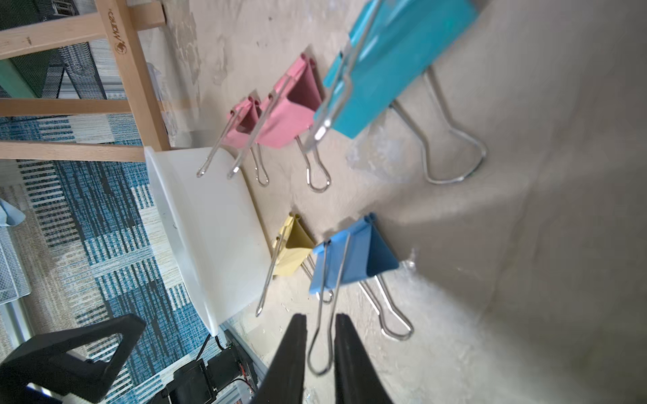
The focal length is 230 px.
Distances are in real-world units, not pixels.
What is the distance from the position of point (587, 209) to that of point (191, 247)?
0.635 ft

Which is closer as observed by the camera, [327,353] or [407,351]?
[407,351]

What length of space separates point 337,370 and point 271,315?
0.229m

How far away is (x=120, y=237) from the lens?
2.271 ft

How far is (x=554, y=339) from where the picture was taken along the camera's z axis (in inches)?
2.62

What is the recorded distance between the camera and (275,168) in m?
0.167

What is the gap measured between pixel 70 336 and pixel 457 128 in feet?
0.885

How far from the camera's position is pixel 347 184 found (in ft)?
0.376

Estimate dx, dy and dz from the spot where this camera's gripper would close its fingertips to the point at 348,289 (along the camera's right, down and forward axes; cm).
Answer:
(1.7, 0.0, 4.4)

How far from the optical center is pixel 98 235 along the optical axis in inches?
26.22

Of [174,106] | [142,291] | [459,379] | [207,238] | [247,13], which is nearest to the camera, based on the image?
[459,379]

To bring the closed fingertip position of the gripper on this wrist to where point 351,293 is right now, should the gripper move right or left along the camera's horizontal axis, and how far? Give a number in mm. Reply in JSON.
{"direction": "right", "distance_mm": 19}

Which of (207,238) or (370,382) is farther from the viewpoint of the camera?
(207,238)

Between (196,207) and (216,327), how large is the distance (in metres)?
0.089

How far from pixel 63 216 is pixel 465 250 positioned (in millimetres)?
940

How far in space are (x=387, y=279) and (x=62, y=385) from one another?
0.252m

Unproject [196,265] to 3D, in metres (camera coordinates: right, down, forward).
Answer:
(-0.089, 0.044, 0.164)

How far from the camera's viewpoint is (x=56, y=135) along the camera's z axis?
2.100ft

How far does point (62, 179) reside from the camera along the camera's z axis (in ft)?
2.089

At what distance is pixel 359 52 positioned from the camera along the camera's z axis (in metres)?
0.067

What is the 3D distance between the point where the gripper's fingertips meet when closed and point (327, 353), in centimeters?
11.3

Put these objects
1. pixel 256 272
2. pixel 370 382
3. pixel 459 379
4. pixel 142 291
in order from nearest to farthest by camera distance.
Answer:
pixel 370 382 → pixel 459 379 → pixel 256 272 → pixel 142 291

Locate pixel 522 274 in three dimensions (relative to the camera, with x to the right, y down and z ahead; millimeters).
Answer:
(61, 21, 68)

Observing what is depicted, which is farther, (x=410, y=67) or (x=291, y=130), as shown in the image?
(x=291, y=130)

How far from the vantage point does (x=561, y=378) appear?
68 millimetres

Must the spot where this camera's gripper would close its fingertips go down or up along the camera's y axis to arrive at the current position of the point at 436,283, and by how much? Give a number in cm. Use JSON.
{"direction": "up", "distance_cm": 1.9}

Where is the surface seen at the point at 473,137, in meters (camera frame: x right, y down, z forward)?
(0.046, -0.017, 0.068)
